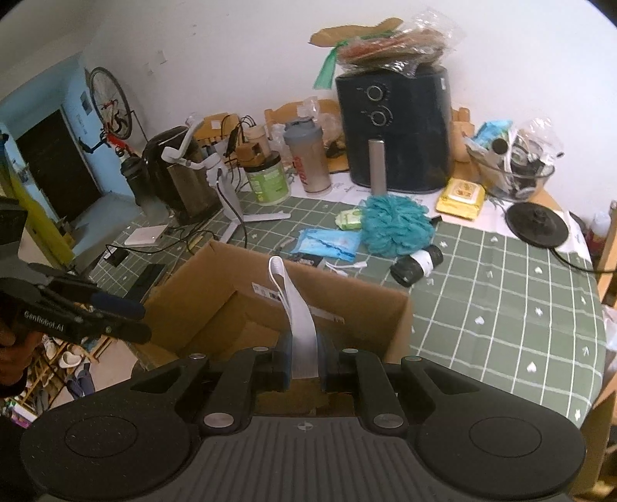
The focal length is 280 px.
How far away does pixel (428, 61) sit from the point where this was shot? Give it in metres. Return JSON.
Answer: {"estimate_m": 0.433}
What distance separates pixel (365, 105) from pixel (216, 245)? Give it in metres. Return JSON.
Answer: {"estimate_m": 0.422}
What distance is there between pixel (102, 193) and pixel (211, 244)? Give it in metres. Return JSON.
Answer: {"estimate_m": 4.946}
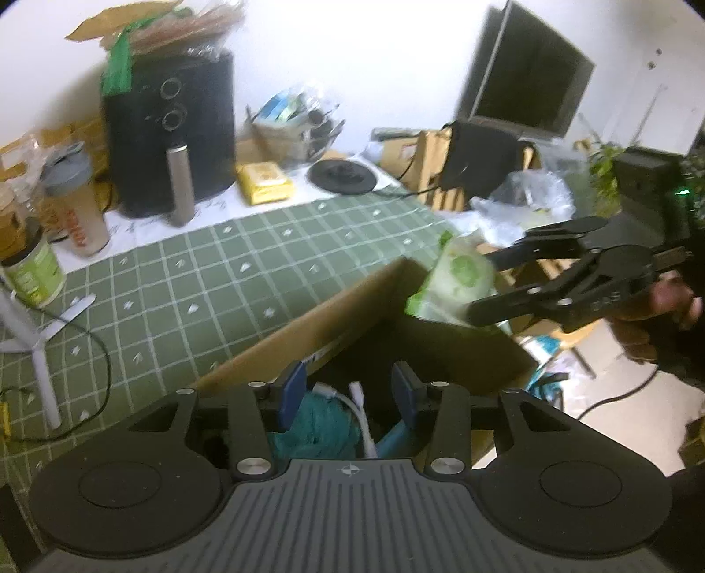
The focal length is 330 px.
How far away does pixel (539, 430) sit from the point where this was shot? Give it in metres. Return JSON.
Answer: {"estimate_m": 0.077}
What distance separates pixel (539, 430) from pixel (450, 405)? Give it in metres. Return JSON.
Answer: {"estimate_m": 0.029}
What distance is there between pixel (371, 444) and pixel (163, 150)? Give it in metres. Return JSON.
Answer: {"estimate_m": 0.518}
